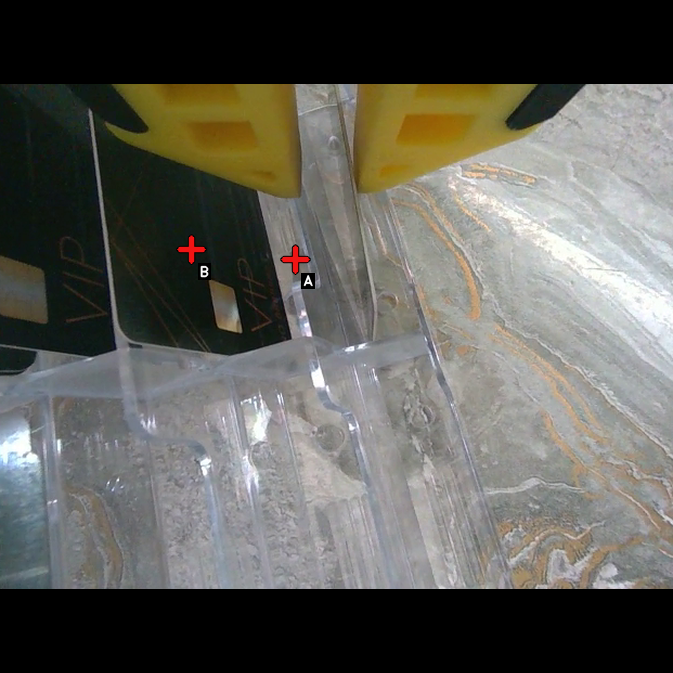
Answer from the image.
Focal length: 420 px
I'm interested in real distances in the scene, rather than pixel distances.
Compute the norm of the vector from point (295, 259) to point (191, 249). 5.6 cm.
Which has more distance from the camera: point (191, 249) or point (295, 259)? Point (295, 259).
